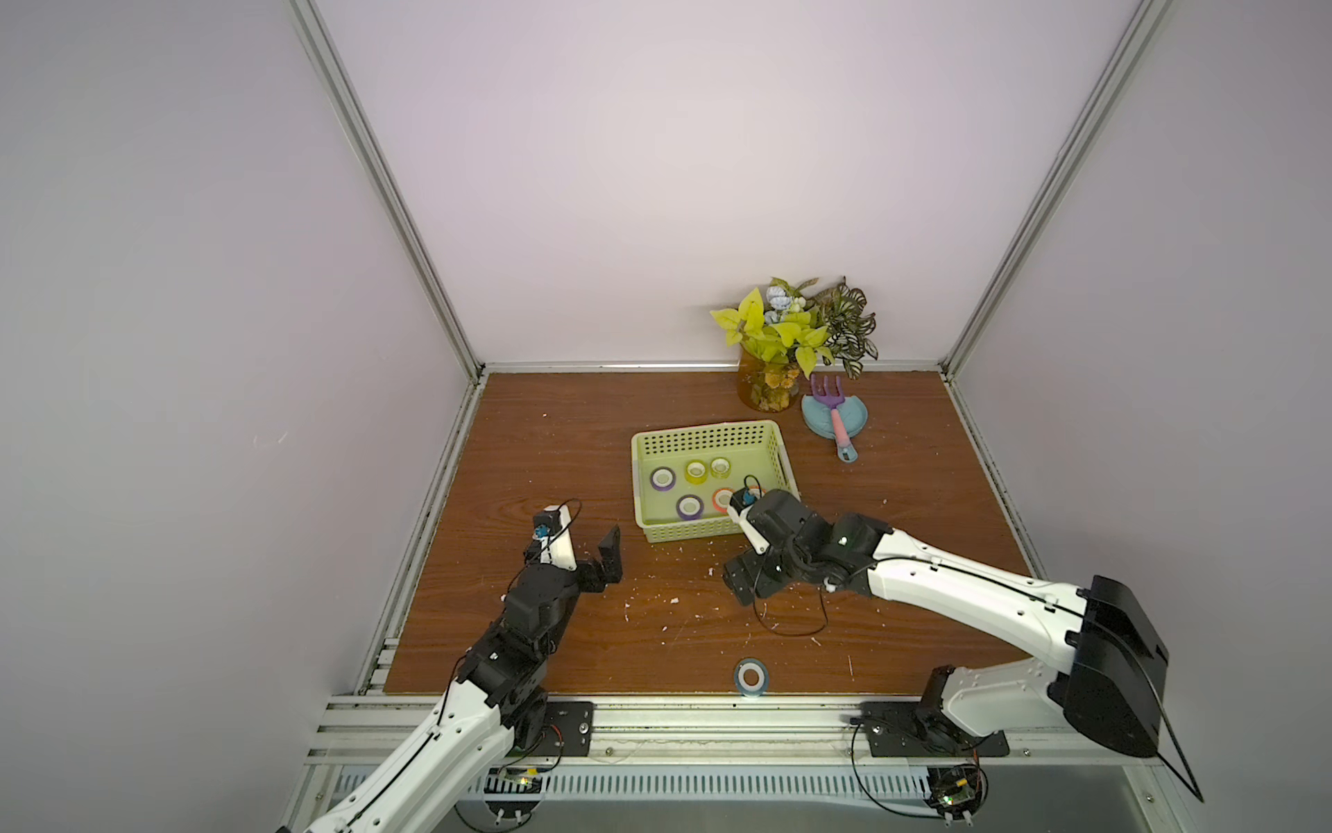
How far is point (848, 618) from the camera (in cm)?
85.9
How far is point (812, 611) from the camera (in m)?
0.868
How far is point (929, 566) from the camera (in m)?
0.509
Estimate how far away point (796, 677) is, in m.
0.806
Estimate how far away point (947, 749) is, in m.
0.652
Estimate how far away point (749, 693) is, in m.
0.779
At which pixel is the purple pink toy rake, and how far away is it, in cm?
(834, 398), 116.6 cm
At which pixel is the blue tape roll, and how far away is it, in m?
(751, 674), 0.798 m
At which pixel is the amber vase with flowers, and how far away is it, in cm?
(780, 332), 93.1 cm
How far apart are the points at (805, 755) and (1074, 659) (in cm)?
47.2
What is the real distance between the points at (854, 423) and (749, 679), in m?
0.583
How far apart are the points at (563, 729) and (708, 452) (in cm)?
54.4
